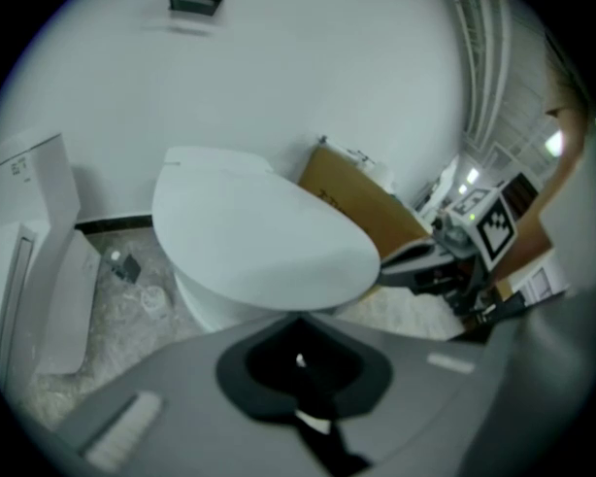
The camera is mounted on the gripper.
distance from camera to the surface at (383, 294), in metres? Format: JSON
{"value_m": 1.130}
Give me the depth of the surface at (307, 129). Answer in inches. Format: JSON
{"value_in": 28.3}
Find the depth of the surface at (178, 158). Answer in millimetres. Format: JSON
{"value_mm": 350}
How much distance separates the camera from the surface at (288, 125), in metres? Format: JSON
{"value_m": 0.659}
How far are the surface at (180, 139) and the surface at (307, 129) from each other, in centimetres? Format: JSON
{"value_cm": 64.1}
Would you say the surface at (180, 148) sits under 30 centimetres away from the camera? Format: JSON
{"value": false}
